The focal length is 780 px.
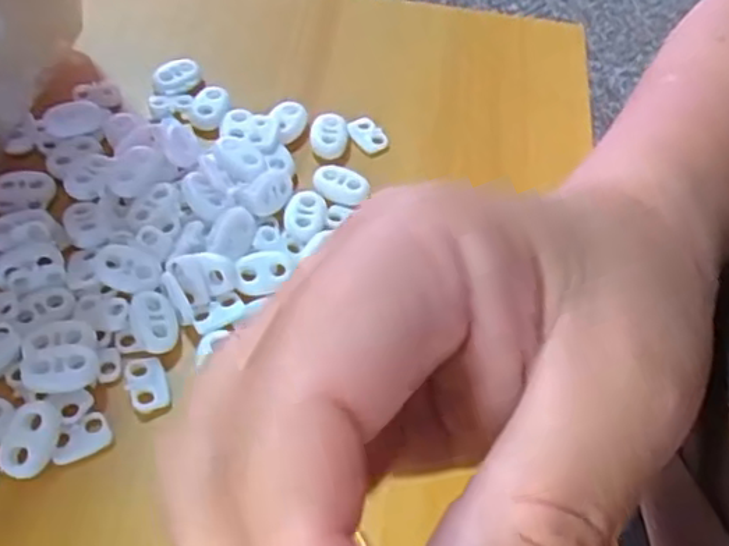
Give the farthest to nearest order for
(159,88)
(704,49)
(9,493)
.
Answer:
(159,88), (704,49), (9,493)

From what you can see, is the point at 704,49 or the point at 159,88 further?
the point at 159,88

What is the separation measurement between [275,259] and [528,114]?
14.8 cm

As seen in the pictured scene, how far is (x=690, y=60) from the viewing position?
0.257m

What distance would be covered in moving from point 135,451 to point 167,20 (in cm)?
21.5

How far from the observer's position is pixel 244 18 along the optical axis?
0.361 m

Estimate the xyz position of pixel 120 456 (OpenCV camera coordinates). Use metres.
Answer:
(-0.074, 0.055, 0.234)

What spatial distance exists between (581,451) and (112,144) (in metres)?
0.249

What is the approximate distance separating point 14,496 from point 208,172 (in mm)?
129

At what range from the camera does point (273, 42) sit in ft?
1.151

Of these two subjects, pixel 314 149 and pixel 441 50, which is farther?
pixel 441 50

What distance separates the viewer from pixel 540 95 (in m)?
0.359

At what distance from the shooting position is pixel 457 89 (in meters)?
0.348

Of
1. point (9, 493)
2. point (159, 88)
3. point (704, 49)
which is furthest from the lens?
point (159, 88)

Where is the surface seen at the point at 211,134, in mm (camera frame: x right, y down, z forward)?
(-63, -57, 319)

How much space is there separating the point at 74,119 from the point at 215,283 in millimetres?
102

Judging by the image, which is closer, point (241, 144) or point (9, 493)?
point (9, 493)

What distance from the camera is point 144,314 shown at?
0.256 meters

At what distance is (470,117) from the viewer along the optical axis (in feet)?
1.129

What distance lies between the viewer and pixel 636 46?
1270 millimetres

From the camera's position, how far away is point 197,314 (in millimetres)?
264

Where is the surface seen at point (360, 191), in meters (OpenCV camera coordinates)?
(-0.002, -0.031, 0.299)

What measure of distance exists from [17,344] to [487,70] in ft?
0.764
